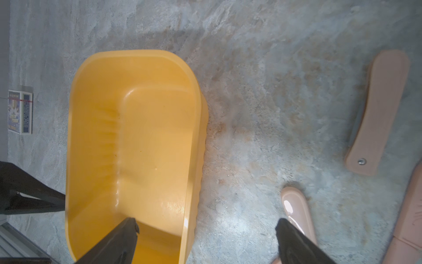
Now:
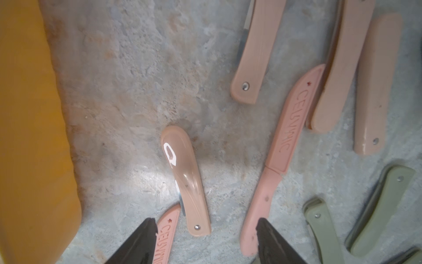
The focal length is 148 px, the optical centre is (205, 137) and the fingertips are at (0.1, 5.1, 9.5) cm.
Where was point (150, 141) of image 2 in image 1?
[269, 195]
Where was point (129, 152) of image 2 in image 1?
[253, 201]
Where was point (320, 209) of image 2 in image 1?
out of view
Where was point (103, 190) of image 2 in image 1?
[231, 226]
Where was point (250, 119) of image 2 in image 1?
[368, 187]
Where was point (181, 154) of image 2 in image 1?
[298, 210]
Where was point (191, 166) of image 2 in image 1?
[306, 221]
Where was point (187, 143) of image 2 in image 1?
[303, 202]
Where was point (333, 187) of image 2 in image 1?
out of view
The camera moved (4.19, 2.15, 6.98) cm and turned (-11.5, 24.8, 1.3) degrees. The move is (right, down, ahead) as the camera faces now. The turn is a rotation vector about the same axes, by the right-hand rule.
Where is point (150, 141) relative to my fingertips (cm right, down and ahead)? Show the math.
In image 1: (269, 195)
Lens distortion: small
With the camera's turn undone = (269, 195) rotated by (11.5, -24.8, -1.3) degrees = (201, 159)
Parallax in x = 201 − 150 = 51 px
Pixels from centre = 201 − 205 = -4 px
Depth = (focal length × move right − pixels from centre × move ahead) ÷ parallax = (148 × 4.19 − (-4) × 6.98) ÷ 51 = (620.12 − (-27.92)) ÷ 51 = 648.04 ÷ 51 = 12.7 cm
Right of the camera ≈ -4.8 cm
Down from the camera ≈ 0.2 cm
From the fingertips = (right, down, depth) − fingertips = (-4.8, 0.2, 12.7) − (0.1, 5.1, 9.5) = (-4.9, -4.9, 3.2) cm
Is that point where the fingertips would close? no
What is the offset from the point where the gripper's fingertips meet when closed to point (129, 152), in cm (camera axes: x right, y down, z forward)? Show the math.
In image 1: (253, 201)
Lens distortion: small
With the camera's turn undone = (253, 201) rotated by (11.5, -24.8, -1.3) degrees = (187, 166)
Parallax in x = 187 − 129 = 58 px
Pixels from centre = 187 − 205 = -18 px
Depth = (focal length × move right − pixels from centre × move ahead) ÷ parallax = (148 × 4.19 − (-18) × 6.98) ÷ 58 = (620.12 − (-125.64)) ÷ 58 = 745.76 ÷ 58 = 12.9 cm
Right of the camera ≈ -6.7 cm
Down from the camera ≈ 1.1 cm
From the fingertips = (right, down, depth) − fingertips = (-6.7, 1.1, 12.9) − (0.1, 5.1, 9.5) = (-6.8, -4.0, 3.4) cm
Is that point where the fingertips would close? no
